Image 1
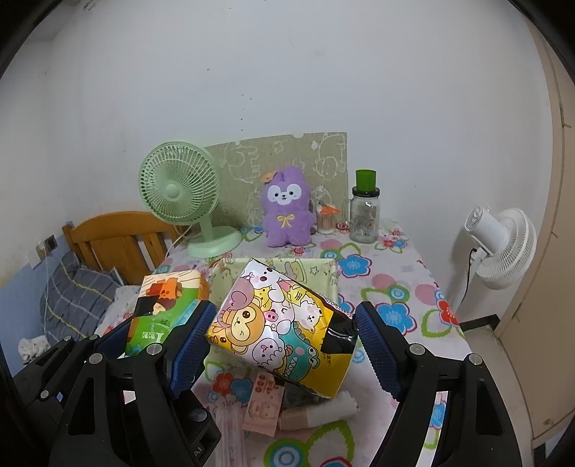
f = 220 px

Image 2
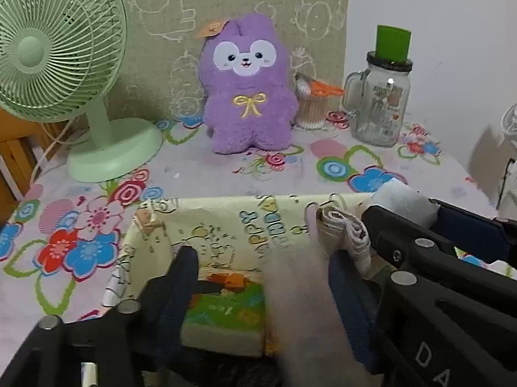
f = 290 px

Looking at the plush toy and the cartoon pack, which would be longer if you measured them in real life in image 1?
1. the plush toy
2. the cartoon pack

1

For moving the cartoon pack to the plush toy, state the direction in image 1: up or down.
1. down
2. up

2

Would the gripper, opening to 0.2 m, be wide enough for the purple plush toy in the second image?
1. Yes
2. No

1

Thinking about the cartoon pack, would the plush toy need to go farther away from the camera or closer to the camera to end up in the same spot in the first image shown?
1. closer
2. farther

1

